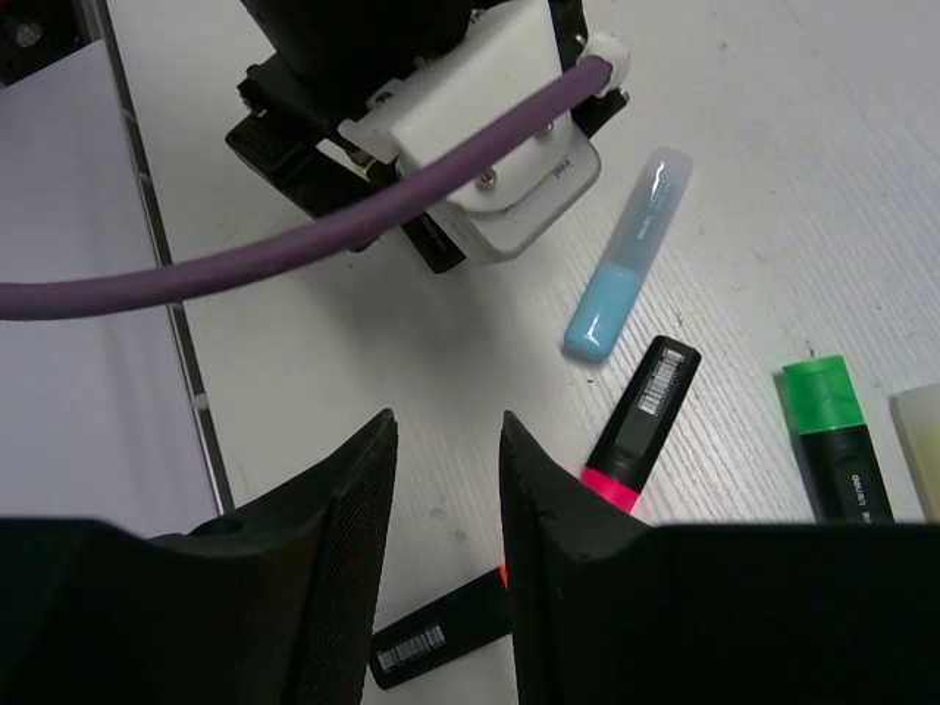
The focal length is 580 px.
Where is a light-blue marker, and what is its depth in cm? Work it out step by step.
Pixel: (595, 326)
Edge pixels: (608, 244), (650, 264)
Size in the image = √((650 − 608)² + (264 − 244)²) = 47 px
Real size ≈ 2.3 cm
Distance = focal length × real size ÷ size in the image = 580 × 2.3 ÷ 47 = 28.4 cm
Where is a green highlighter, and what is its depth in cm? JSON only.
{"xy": [824, 403], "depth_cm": 25.1}
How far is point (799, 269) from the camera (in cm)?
28.1
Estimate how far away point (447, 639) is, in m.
0.254
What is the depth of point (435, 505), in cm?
28.3
